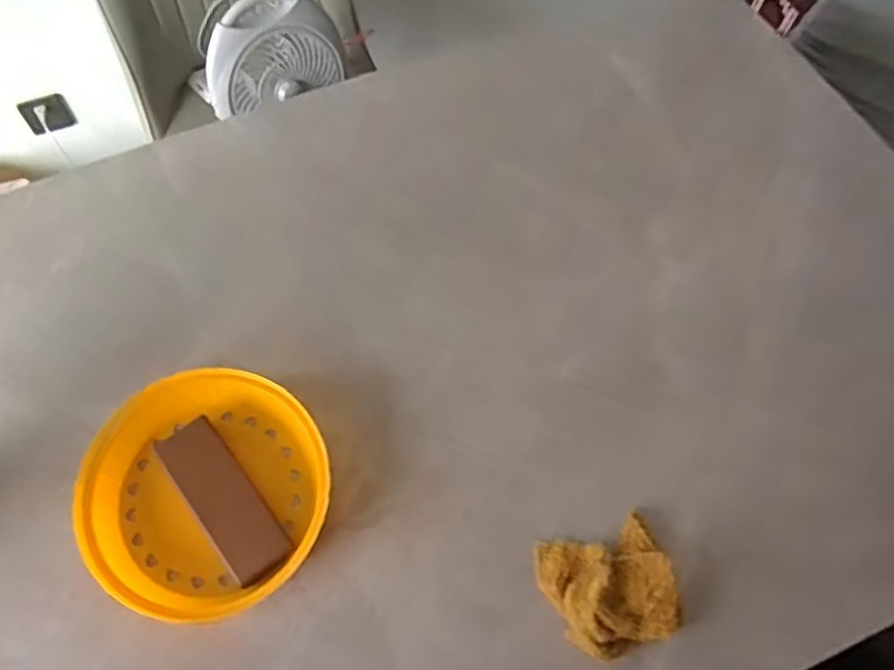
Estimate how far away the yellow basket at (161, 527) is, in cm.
60.2
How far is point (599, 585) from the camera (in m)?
0.548
